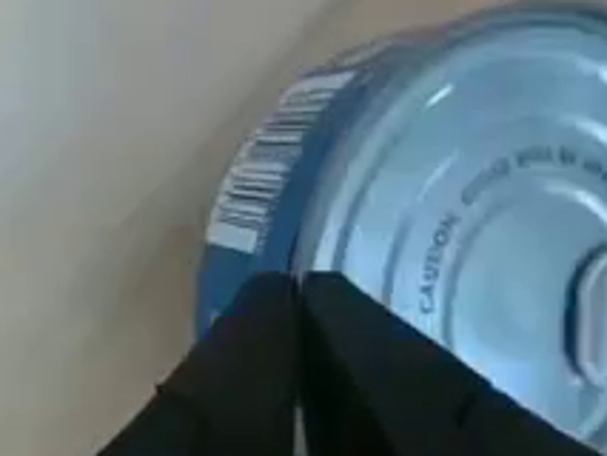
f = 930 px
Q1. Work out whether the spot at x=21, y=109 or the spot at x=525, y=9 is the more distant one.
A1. spot at x=21, y=109

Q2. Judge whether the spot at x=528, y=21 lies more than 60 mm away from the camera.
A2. yep

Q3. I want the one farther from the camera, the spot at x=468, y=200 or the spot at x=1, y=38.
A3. spot at x=1, y=38

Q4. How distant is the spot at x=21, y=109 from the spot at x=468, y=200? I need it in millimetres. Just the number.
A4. 76

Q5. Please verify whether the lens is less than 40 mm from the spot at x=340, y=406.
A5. nope

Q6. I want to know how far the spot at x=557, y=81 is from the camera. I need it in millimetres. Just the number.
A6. 125

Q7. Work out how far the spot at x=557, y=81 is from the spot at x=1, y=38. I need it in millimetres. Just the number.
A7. 88

